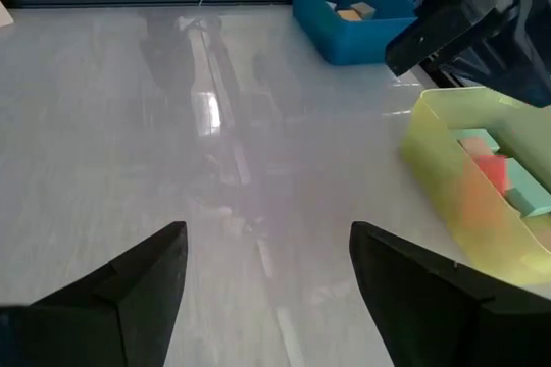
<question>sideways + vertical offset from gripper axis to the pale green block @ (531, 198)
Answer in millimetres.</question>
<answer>272mm to the right, then 67mm down</answer>
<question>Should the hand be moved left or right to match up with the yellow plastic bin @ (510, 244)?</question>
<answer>right</answer>
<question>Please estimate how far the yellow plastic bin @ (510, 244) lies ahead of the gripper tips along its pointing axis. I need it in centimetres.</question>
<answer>11.7cm</answer>
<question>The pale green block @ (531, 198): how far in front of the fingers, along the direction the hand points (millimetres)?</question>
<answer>191mm</answer>
